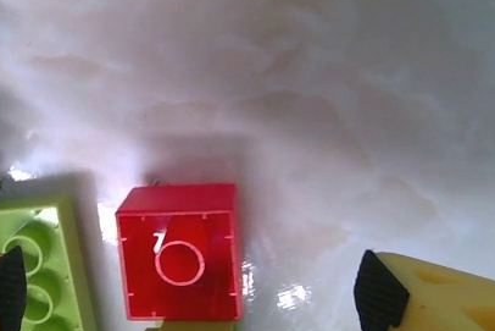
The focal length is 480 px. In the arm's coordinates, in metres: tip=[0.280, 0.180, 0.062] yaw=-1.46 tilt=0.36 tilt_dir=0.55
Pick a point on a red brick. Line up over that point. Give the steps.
Red brick: at (177, 252)
Spot straight below the gripper: (208, 210)
Error right in the image ~ -0.008 m
Error up in the image ~ -0.012 m
Image right, in the arm's axes = (cos(yaw), sin(yaw)) = (cos(-1.46), sin(-1.46)) = (0.111, -0.994)
Image up, in the arm's axes = (-sin(yaw), cos(yaw)) = (0.994, 0.111)
Move = error right * image right + error up * image up = -0.008 * (0.111, -0.994) + (-0.012) * (0.994, 0.111) = (-0.013, 0.007) m
Target = tip + move = (0.280, 0.180) + (-0.013, 0.007) = (0.267, 0.187) m
Length of the move = sqrt((-0.013)**2 + 0.007**2) = 0.015 m
Lined up to begin with (within 0.02 m)? 0.015 < 0.02, so yes
